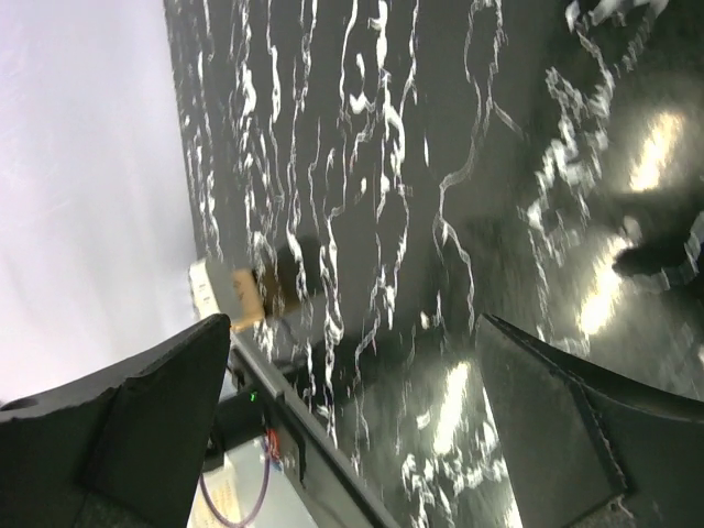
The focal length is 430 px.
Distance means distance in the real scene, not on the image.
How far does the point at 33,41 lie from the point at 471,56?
547 millimetres

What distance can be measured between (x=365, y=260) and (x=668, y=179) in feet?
0.586

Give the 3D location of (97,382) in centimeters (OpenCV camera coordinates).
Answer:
(-5.3, 2.3, 8.8)

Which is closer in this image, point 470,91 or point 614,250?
point 614,250

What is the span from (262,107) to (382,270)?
0.608 feet

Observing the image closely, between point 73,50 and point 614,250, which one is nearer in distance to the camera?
point 614,250

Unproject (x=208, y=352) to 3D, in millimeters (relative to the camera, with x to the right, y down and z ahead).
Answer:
(-44, 25, 128)

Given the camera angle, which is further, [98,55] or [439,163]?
[98,55]

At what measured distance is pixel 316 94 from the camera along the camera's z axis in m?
0.287

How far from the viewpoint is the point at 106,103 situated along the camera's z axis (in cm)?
55.5

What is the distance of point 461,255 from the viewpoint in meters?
0.215

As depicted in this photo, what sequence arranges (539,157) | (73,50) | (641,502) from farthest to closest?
(73,50) > (539,157) > (641,502)

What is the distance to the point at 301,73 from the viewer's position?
0.295 m

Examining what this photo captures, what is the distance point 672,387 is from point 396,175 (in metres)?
0.158

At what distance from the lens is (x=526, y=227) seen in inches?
7.13

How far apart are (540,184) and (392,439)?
0.220 metres

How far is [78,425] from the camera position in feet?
0.227

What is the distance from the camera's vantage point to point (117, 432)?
0.080 m

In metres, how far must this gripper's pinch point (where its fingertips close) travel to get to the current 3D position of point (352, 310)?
0.167

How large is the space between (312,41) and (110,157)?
0.442 metres

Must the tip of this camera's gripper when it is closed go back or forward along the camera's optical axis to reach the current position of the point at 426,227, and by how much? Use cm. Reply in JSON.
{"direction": "forward", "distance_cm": 8.2}

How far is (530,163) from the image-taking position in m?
0.172

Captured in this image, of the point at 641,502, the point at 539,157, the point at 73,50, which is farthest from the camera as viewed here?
the point at 73,50

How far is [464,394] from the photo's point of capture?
0.238 m

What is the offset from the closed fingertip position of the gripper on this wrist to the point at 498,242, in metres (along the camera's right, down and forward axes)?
(0.066, -0.031, 0.046)

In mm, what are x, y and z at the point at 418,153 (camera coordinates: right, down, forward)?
(32, -59, 222)

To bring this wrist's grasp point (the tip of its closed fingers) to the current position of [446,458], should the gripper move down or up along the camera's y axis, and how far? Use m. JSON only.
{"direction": "down", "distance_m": 0.098}
